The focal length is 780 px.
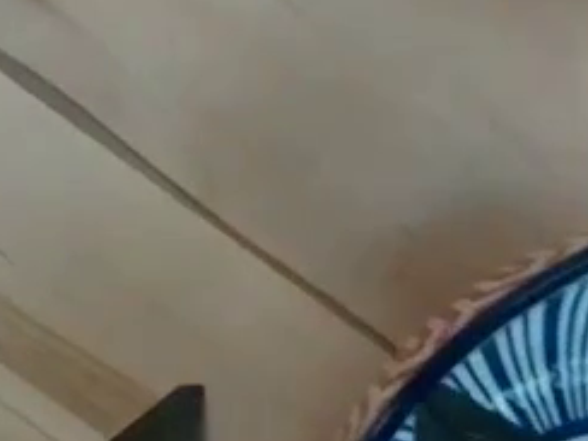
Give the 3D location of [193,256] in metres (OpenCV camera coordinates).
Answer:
(-0.019, 0.007, 0.144)

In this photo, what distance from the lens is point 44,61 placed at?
0.471 ft

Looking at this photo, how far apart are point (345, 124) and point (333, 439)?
5.8 centimetres

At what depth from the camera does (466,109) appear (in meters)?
0.146

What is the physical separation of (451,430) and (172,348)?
69 mm

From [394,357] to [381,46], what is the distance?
0.056 metres

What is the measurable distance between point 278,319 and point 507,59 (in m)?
0.062

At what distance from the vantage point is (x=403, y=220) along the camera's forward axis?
0.477 ft

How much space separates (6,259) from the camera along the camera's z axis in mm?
143

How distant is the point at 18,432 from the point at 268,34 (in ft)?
0.286

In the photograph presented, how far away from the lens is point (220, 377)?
0.145m

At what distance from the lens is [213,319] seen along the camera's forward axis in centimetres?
14.4

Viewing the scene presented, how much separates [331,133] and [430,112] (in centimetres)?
1.8

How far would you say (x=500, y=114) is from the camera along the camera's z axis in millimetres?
146

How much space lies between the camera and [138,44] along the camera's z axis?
144mm

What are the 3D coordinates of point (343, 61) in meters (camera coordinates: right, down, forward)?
(0.009, -0.028, 0.145)

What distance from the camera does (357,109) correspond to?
0.476 ft

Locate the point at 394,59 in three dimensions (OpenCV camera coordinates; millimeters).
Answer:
(18, -29, 145)
